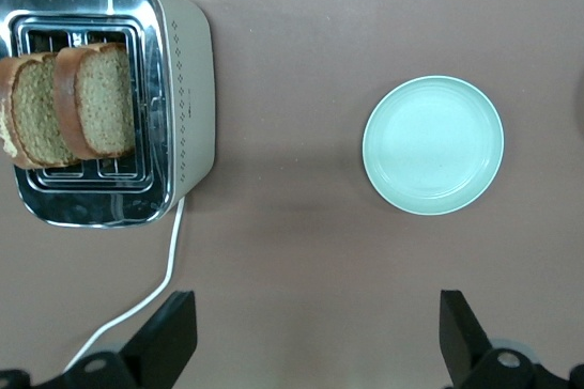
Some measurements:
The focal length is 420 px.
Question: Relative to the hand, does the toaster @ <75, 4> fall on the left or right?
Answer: left

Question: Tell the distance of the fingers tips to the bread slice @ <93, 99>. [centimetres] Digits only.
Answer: 30.6

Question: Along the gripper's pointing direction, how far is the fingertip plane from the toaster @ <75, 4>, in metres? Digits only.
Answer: 0.217

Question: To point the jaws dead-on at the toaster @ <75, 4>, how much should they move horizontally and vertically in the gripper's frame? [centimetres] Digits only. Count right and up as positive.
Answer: -23.2, 16.7

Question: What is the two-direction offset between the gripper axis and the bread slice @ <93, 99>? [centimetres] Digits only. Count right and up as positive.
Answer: -21.2, 8.2

